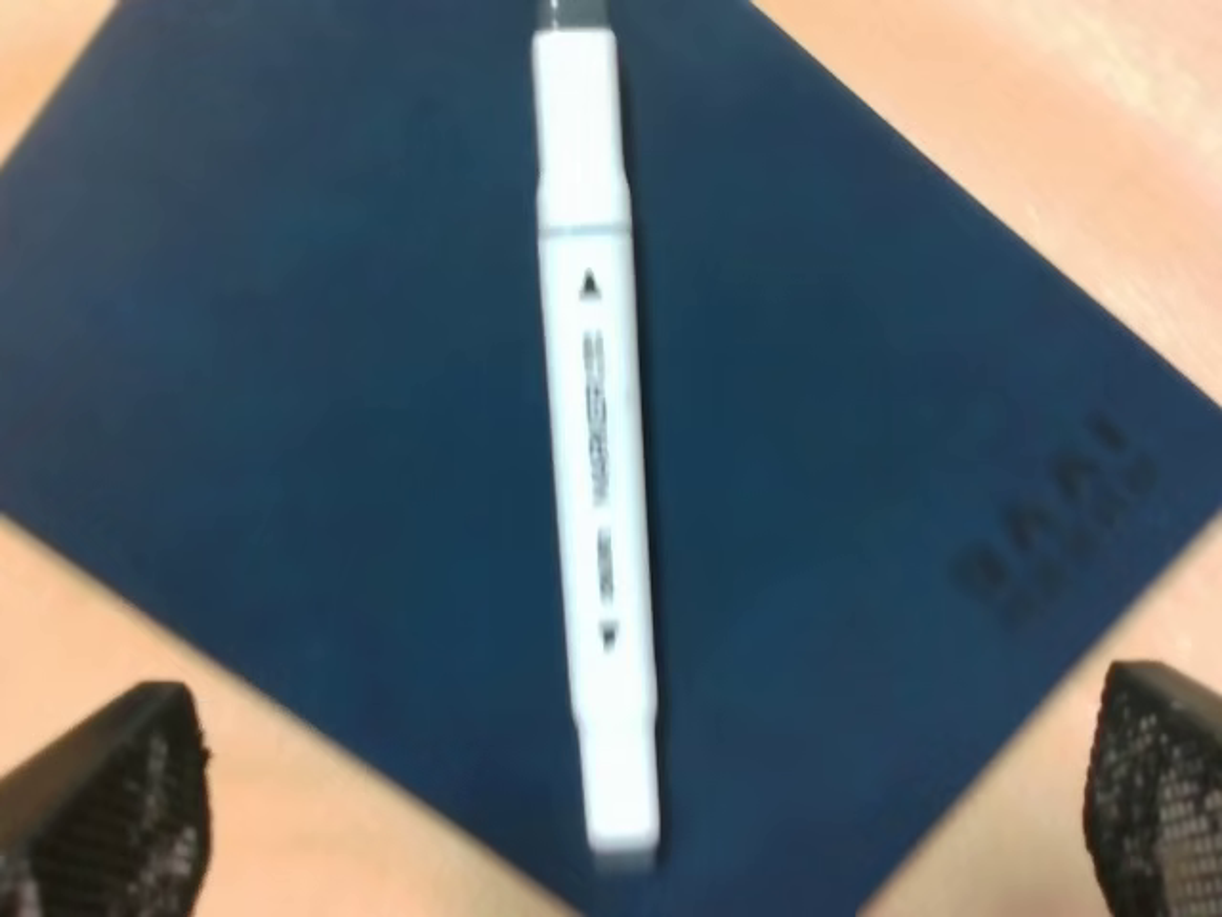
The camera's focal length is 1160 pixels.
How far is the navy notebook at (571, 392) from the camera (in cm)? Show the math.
Real size ≈ 20.5 cm
Opposite edges: (84, 55), (1032, 712)
Size in pixels = √((1032 − 84)² + (712 − 55)²) = 1153 px
Depth = focal length × real size ÷ size in pixels = 1160 × 20.5 ÷ 1153 = 20.6 cm
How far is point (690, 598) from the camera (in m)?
0.213
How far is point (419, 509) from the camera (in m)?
0.209
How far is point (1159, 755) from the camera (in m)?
0.104
